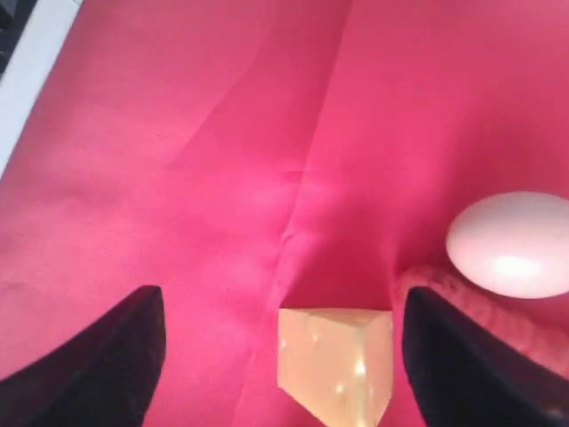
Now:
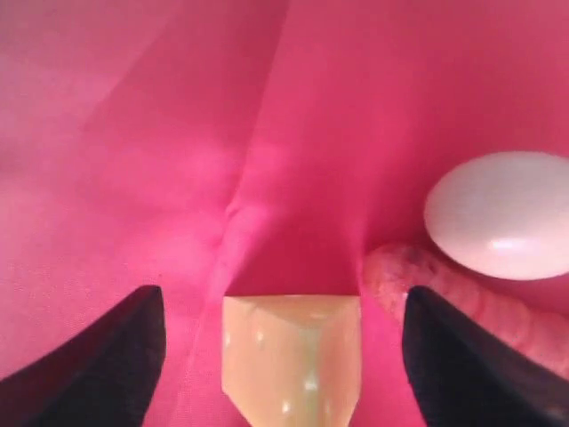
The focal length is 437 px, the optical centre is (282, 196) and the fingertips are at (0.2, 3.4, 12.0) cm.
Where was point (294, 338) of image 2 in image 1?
[346, 336]
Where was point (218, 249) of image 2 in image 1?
[275, 268]
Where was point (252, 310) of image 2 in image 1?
[307, 317]
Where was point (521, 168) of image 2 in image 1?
[529, 204]
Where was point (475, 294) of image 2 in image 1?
[488, 310]
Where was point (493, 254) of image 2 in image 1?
[503, 276]
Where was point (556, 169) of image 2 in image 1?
[558, 206]
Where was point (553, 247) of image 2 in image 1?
[551, 270]
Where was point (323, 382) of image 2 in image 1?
[368, 370]
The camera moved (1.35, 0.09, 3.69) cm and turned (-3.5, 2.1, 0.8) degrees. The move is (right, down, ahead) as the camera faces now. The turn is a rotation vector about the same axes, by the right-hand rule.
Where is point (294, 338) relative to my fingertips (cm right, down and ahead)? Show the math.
In image 1: (346, 336)
Lens distortion: small
Without the rotation = (346, 336) rotated by (3.5, -2.1, -0.8) degrees = (330, 306)
Parallax in x = 330 - 294 = 36 px
Pixels from centre = 330 - 282 = 48 px
Depth = (focal length * move right - pixels from centre * move ahead) / parallax = (437 * 1.35 - 48 * 3.69) / 36 = (589.95 - 177.12) / 36 = 412.83 / 36 = 11.5 cm
Right of the camera = (x - centre x) * depth / focal length = (294 - 282) * 11.5 / 437 = 0.3 cm
Down from the camera = (y - centre y) * depth / focal length = (338 - 196) * 11.5 / 437 = 3.7 cm
From the fingertips = (right, down, depth) - fingertips = (0.3, 3.7, 11.5) - (0.2, 3.4, 12.0) = (0.1, 0.3, -0.5) cm
Between the fingers? yes
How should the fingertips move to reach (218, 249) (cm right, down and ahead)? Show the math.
In image 1: (275, 268)
Lens distortion: small
Without the rotation = (275, 268) rotated by (3.5, -2.1, -0.8) degrees = (260, 241)
Parallax in x = 260 - 218 = 42 px
Pixels from centre = 260 - 282 = -22 px
Depth = (focal length * move right - pixels from centre * move ahead) / parallax = (437 * 1.35 - (-22) * 3.69) / 42 = (589.95 - (-81.18)) / 42 = 671.13 / 42 = 16.0 cm
Right of the camera = (x - centre x) * depth / focal length = (218 - 282) * 16.0 / 437 = -2.3 cm
Down from the camera = (y - centre y) * depth / focal length = (249 - 196) * 16.0 / 437 = 1.9 cm
From the fingertips = (right, down, depth) - fingertips = (-2.3, 1.9, 16.0) - (0.2, 3.4, 12.0) = (-2.5, -1.5, 4.0) cm
Between the fingers? no
